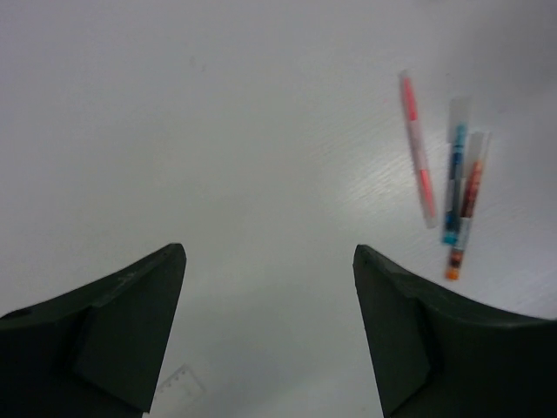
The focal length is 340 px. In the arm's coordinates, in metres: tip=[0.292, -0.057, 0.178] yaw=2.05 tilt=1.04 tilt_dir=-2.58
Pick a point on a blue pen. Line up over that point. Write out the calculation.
Blue pen: at (461, 104)
Going straight down, the gripper lands at: (302, 257)
Gap right in the picture ≈ 0.154 m
Gap up in the picture ≈ 0.143 m
Picture right, in the arm's axes = (cos(yaw), sin(yaw)) = (cos(2.05), sin(2.05)) = (-0.461, 0.887)
Picture up, in the arm's axes = (-sin(yaw), cos(yaw)) = (-0.887, -0.461)
Move = gap right * picture right + gap up * picture up = 0.154 * (-0.461, 0.887) + 0.143 * (-0.887, -0.461) = (-0.198, 0.071) m
New position = tip + move = (0.292, -0.057) + (-0.198, 0.071) = (0.094, 0.014) m
Length of the move = sqrt((-0.198)^2 + 0.071^2) = 0.210 m
Lined up before moving (within 0.02 m)? 0.210 >= 0.02, so no
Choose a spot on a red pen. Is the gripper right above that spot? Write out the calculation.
Red pen: at (409, 99)
Going straight down, the gripper lands at: (302, 257)
Gap right in the picture ≈ 0.107 m
Gap up in the picture ≈ 0.151 m
Picture right, in the arm's axes = (cos(yaw), sin(yaw)) = (cos(2.05), sin(2.05)) = (-0.461, 0.887)
Picture up, in the arm's axes = (-sin(yaw), cos(yaw)) = (-0.887, -0.461)
Move = gap right * picture right + gap up * picture up = 0.107 * (-0.461, 0.887) + 0.151 * (-0.887, -0.461) = (-0.183, 0.025) m
New position = tip + move = (0.292, -0.057) + (-0.183, 0.025) = (0.109, -0.032) m
Length of the move = sqrt((-0.183)^2 + 0.025^2) = 0.185 m
Lined up (within 0.02 m)? 0.185 >= 0.02, so no
